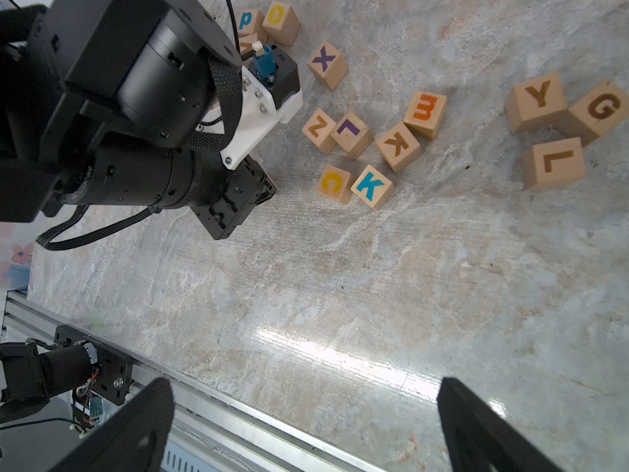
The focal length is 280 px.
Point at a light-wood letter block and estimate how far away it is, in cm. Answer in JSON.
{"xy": [428, 104], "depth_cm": 25.7}
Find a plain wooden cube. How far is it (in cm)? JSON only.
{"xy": [351, 133], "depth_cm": 28.4}
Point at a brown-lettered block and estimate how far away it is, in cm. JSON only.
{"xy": [591, 118], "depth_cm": 21.0}
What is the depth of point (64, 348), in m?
0.438
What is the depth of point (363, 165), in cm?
30.8
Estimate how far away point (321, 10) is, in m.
0.339
